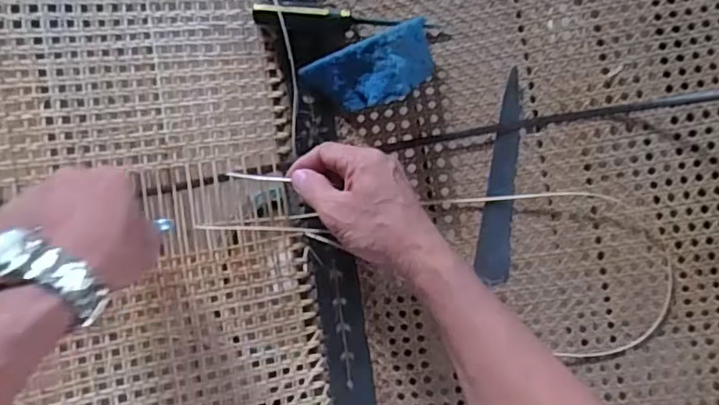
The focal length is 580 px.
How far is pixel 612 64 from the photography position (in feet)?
1.640

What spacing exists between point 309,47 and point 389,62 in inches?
3.53

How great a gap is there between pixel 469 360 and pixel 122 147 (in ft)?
1.052

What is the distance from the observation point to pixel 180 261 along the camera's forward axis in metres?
0.492

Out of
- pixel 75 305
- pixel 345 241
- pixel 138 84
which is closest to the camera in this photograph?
pixel 75 305

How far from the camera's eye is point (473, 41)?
51.3 centimetres

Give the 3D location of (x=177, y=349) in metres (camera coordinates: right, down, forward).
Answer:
(-0.152, 0.123, 0.489)

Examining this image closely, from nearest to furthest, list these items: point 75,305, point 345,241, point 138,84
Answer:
point 75,305, point 345,241, point 138,84

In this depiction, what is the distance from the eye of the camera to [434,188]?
519 millimetres

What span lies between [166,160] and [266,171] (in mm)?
86

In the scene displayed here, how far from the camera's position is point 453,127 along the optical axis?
20.16 inches

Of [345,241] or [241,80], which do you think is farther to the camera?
[241,80]

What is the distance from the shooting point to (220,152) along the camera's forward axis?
1.671 ft

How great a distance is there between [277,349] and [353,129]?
0.207m

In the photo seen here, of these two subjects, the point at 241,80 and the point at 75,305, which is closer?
the point at 75,305

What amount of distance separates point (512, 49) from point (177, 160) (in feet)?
0.995

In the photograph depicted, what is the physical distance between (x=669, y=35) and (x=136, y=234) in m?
0.454

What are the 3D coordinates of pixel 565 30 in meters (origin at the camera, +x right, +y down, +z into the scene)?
(0.178, -0.149, 0.505)

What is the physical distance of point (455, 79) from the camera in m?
0.515

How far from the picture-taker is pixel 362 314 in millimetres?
526

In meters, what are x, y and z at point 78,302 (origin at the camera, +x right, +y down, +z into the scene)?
(-0.157, 0.056, 0.327)

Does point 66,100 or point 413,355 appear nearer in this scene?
point 66,100

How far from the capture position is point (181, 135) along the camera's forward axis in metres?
0.499
